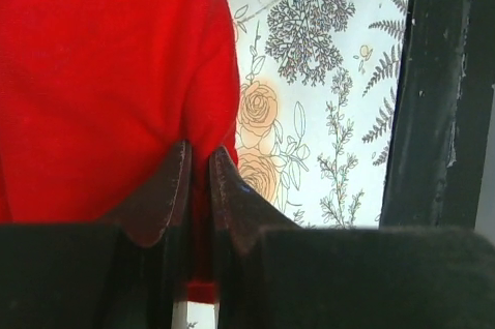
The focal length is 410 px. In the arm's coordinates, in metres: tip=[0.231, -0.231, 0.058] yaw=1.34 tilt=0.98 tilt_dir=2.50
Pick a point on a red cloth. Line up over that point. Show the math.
Red cloth: pixel (80, 45)
Spot straight below the gripper: (154, 143)
Offset right in the image ≈ -0.044 m
Offset up in the image ≈ 0.036 m
Image right, in the arm's axes = (cos(yaw), sin(yaw)) = (cos(1.34), sin(1.34)) = (0.229, 0.973)
Image up, in the arm's axes = (-sin(yaw), cos(yaw)) = (-0.973, 0.229)
Move = offset right * image right + offset up * image up = -0.044 * (0.229, 0.973) + 0.036 * (-0.973, 0.229) = (-0.045, -0.035) m
New position = tip + move = (0.231, -0.231) + (-0.045, -0.035) = (0.186, -0.266) m
Distance to move = sqrt((-0.045)^2 + (-0.035)^2) = 0.057 m
Lined up already (within 0.02 m)? 0.057 >= 0.02, so no
